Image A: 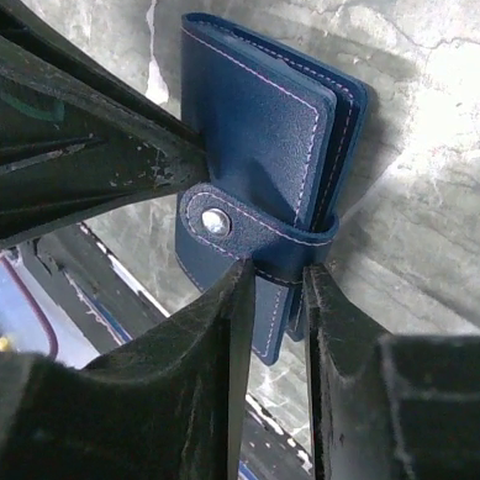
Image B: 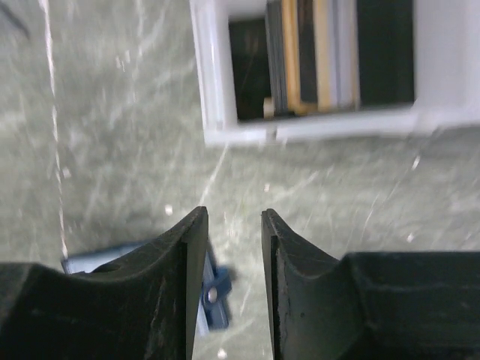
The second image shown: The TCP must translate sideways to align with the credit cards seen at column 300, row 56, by 4.5 cm to the right.
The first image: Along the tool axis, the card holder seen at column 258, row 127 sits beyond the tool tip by 2.8 cm.
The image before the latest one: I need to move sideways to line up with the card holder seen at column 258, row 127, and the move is 0.9 cm to the left.
